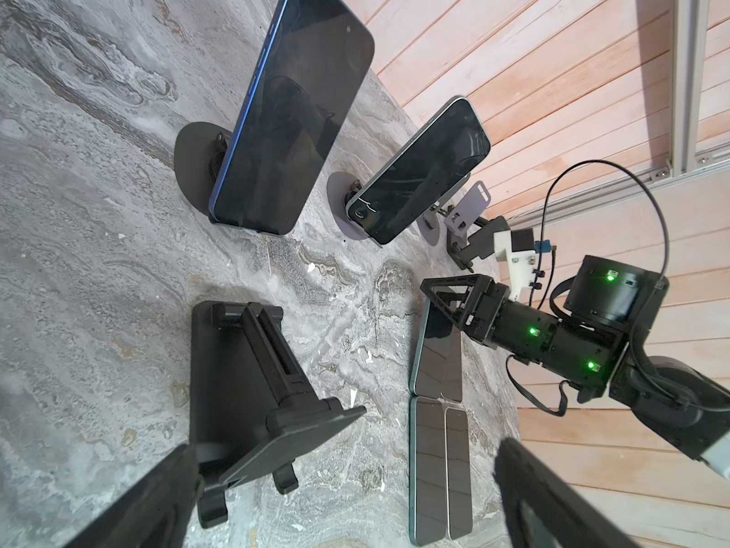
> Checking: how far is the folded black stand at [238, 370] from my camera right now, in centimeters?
21.6
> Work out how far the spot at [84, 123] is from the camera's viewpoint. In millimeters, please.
182
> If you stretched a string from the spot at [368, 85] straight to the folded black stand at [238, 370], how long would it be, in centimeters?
43.2
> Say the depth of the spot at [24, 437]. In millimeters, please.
134
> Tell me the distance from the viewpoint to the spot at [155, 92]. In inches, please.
8.7
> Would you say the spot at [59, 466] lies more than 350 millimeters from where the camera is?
No.
